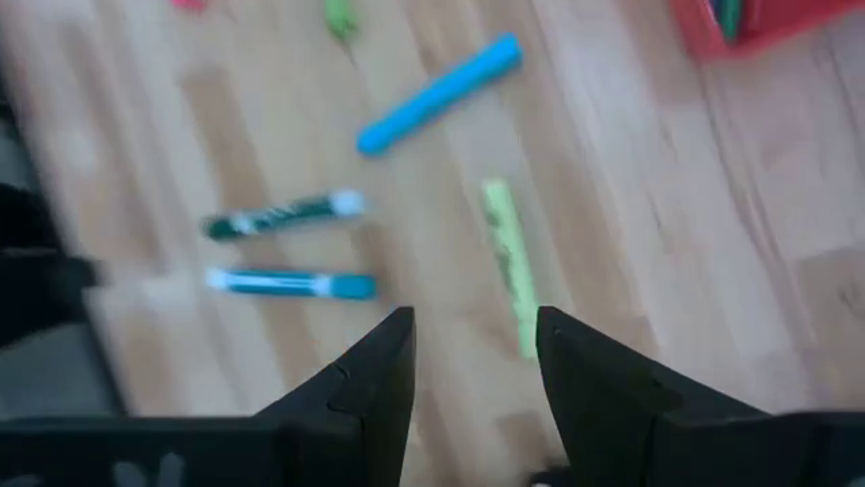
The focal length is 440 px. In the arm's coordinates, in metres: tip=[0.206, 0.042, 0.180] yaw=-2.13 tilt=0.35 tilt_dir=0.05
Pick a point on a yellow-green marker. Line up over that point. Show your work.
Yellow-green marker: pixel (503, 221)
Where the gripper would land: (508, 254)
Error right in the picture ≈ -0.003 m
Error up in the picture ≈ 0.020 m
Picture right, in the arm's axes = (cos(yaw), sin(yaw)) = (cos(-2.13), sin(-2.13)) = (-0.531, -0.848)
Picture up, in the arm's axes = (-sin(yaw), cos(yaw)) = (0.848, -0.531)
Move = error right × picture right + error up × picture up = -0.003 × (-0.531, -0.848) + 0.020 × (0.848, -0.531) = (0.019, -0.008) m
Goal = tip + move = (0.206, 0.042) + (0.019, -0.008) = (0.225, 0.034) m
Distance to move = √(0.019² + (-0.008)²) = 0.021 m
Lined up before the move (within 0.02 m)? 0.021 ≥ 0.02, so no
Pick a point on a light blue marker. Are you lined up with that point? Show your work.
Light blue marker: pixel (500, 58)
Where the gripper would land: (508, 254)
Error right in the picture ≈ -0.006 m
Error up in the picture ≈ 0.120 m
Picture right, in the arm's axes = (cos(yaw), sin(yaw)) = (cos(-2.13), sin(-2.13)) = (-0.531, -0.848)
Picture up, in the arm's axes = (-sin(yaw), cos(yaw)) = (0.848, -0.531)
Move = error right × picture right + error up × picture up = -0.006 × (-0.531, -0.848) + 0.120 × (0.848, -0.531) = (0.105, -0.059) m
Goal = tip + move = (0.206, 0.042) + (0.105, -0.059) = (0.311, -0.017) m
Distance to move = √(0.105² + (-0.059)²) = 0.120 m
Lined up (within 0.02 m)? 0.120 ≥ 0.02, so no
